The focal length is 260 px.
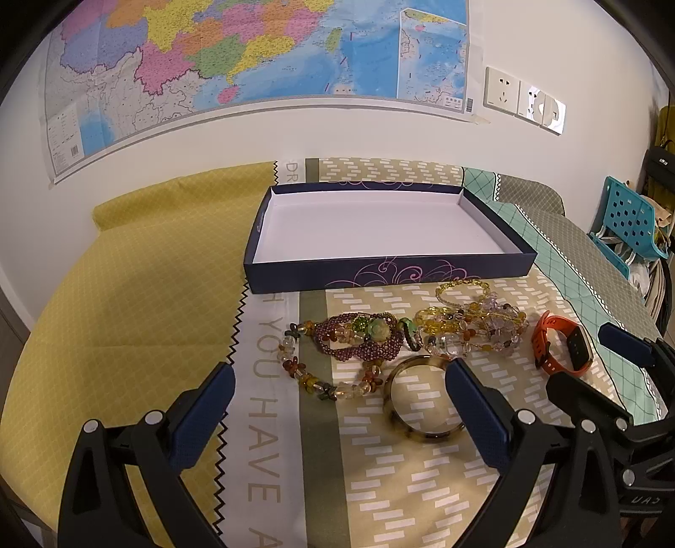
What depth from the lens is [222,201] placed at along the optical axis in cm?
38.0

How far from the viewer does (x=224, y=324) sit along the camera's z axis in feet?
0.637

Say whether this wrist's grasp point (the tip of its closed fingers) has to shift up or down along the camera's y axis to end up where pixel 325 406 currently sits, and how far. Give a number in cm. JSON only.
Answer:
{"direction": "down", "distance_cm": 3.6}

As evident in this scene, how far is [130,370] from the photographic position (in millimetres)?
153

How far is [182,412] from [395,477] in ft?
0.383

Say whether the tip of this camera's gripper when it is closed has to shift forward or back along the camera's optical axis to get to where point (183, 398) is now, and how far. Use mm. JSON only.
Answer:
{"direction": "back", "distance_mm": 60}

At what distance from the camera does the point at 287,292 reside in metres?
0.222

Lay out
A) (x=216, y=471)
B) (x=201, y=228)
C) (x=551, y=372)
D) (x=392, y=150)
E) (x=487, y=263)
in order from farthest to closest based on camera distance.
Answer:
(x=392, y=150) > (x=201, y=228) > (x=487, y=263) > (x=551, y=372) > (x=216, y=471)

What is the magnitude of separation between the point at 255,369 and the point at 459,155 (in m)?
0.499

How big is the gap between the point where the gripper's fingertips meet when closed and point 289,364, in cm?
5.1

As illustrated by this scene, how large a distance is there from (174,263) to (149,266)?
4.2 cm

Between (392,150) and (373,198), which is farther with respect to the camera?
(392,150)

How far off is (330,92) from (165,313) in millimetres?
393

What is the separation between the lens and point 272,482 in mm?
112

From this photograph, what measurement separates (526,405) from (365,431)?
0.399 feet

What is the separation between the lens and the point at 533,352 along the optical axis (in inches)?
6.76

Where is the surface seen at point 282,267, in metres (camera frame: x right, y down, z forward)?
(-0.045, -0.019, 0.202)

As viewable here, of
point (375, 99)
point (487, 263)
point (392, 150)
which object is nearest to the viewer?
point (487, 263)

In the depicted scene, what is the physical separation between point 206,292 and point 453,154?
1.561 ft

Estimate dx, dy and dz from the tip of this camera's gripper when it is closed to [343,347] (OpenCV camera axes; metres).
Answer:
(0.003, 0.005, 0.051)

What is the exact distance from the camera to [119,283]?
9.05 inches

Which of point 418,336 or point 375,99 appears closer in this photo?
point 418,336

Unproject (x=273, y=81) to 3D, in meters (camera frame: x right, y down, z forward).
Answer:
(-0.104, -0.334, 0.301)

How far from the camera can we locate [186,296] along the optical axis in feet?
0.709

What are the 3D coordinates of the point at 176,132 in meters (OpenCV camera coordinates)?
(-0.286, -0.280, 0.324)

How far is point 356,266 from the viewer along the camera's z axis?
20.8cm

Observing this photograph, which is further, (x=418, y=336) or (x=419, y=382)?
(x=418, y=336)
